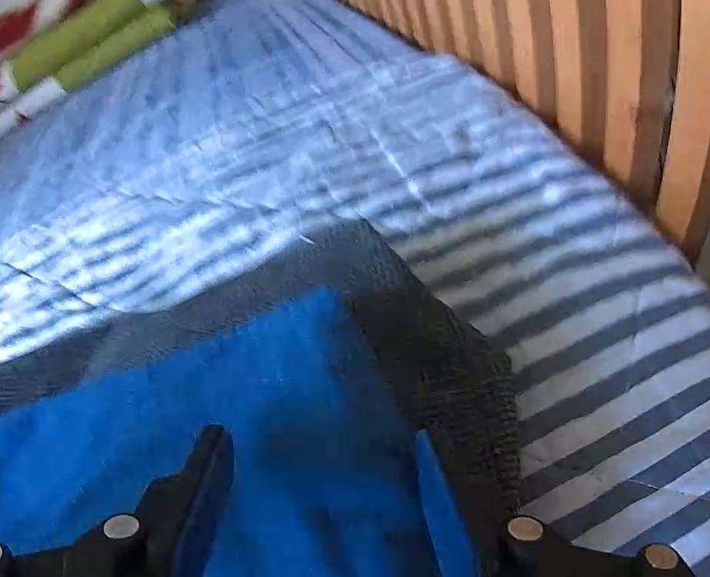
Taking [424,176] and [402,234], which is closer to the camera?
[402,234]

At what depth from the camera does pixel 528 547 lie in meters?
0.070

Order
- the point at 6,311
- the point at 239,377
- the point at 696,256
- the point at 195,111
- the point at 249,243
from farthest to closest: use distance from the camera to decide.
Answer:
1. the point at 195,111
2. the point at 6,311
3. the point at 249,243
4. the point at 696,256
5. the point at 239,377

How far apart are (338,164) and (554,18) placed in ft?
0.628

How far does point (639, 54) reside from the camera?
0.205 m

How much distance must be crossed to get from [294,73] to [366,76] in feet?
0.374

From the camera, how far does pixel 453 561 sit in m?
0.078

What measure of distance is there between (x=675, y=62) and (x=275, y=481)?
0.864 ft

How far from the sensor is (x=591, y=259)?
9.27 inches

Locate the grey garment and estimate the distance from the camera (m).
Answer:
[436, 350], 0.187 m

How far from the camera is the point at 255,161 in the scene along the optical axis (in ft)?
1.258

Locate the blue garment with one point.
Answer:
(242, 458)

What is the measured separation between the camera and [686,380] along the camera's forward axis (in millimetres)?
179

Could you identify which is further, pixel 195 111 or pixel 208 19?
pixel 208 19

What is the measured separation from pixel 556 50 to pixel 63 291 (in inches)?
16.52

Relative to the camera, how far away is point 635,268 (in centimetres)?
22.4

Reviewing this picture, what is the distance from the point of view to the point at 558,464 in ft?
0.571

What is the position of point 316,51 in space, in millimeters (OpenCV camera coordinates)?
(-44, -302, 550)

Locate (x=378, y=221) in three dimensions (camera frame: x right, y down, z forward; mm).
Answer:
(15, -41, 291)
